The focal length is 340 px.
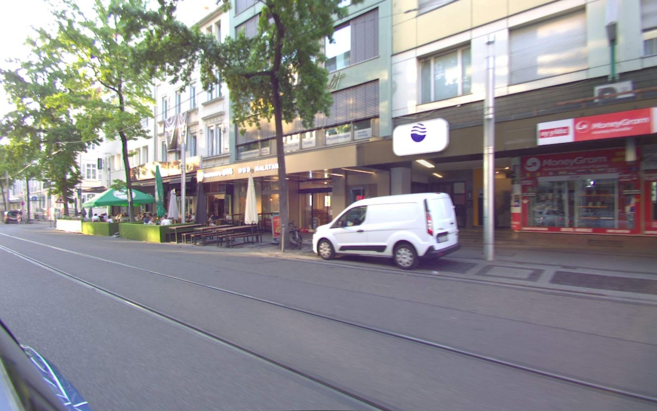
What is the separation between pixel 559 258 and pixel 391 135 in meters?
6.27

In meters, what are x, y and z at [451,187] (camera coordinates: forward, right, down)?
(15.76, 5.93, -0.76)

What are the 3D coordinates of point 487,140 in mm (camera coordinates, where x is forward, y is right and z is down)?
(9216, 4424, -1681)

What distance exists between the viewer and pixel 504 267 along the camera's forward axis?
27.1 feet

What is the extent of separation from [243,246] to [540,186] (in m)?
11.0

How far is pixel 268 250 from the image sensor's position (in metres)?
12.9

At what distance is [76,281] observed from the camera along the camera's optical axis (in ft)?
24.8

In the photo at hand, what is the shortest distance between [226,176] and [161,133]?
14.6 meters

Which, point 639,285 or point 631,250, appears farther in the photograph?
point 631,250

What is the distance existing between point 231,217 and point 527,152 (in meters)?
16.7

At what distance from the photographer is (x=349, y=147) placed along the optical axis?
42.3ft

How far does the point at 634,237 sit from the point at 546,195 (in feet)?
8.18

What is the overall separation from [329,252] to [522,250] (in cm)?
585

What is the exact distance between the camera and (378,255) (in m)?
8.97

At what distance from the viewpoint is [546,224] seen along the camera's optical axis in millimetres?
11216

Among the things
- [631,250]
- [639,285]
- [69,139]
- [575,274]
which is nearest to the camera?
[639,285]

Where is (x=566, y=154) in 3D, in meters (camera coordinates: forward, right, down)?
(10.66, 7.60, -1.51)

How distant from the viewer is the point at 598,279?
270 inches

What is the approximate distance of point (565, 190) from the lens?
1090 centimetres

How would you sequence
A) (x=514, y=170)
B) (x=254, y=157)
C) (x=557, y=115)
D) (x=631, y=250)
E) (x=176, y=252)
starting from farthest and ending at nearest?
(x=254, y=157), (x=176, y=252), (x=514, y=170), (x=631, y=250), (x=557, y=115)

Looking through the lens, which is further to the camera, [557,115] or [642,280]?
[557,115]

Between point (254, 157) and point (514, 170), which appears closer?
point (514, 170)

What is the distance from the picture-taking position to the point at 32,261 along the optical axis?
10896mm
